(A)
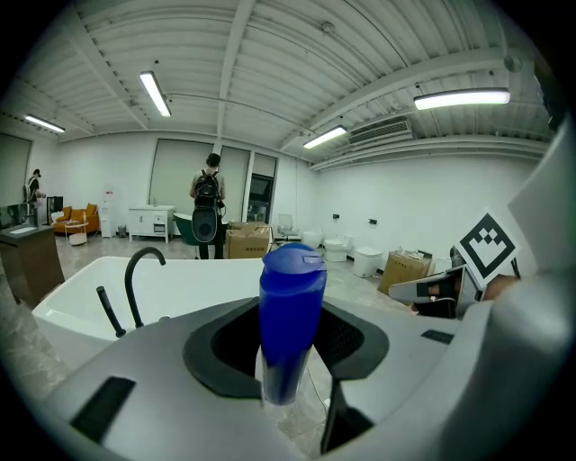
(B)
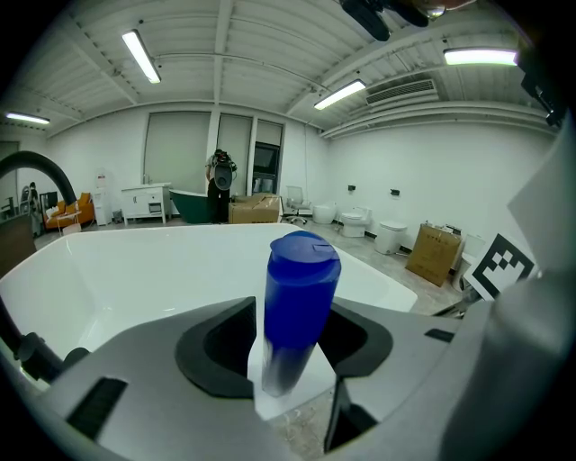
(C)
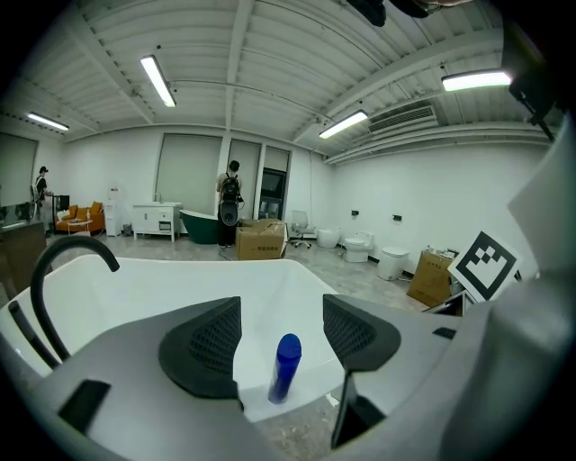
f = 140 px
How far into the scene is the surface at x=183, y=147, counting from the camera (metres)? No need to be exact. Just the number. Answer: 2.6
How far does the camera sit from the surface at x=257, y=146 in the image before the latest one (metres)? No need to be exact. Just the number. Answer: 3.2
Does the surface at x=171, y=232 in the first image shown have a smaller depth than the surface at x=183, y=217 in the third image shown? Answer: no
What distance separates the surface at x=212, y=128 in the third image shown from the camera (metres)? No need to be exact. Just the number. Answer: 2.7
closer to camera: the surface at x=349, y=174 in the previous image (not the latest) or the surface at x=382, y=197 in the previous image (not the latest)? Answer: surface at x=382, y=197 in the previous image (not the latest)
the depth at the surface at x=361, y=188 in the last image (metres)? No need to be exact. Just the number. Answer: 3.2
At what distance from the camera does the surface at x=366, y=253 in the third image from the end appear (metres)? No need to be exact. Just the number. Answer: 2.2
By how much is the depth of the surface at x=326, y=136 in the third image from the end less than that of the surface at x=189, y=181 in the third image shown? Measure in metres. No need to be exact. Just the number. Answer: 0.6
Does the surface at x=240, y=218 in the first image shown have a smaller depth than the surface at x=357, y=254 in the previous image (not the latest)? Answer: no
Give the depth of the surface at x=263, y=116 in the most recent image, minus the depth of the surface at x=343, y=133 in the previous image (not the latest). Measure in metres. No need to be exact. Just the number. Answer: -0.6
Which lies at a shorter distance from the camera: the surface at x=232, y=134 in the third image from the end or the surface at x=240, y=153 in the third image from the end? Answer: surface at x=232, y=134 in the third image from the end
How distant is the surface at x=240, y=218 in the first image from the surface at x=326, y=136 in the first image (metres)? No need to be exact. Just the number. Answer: 3.0
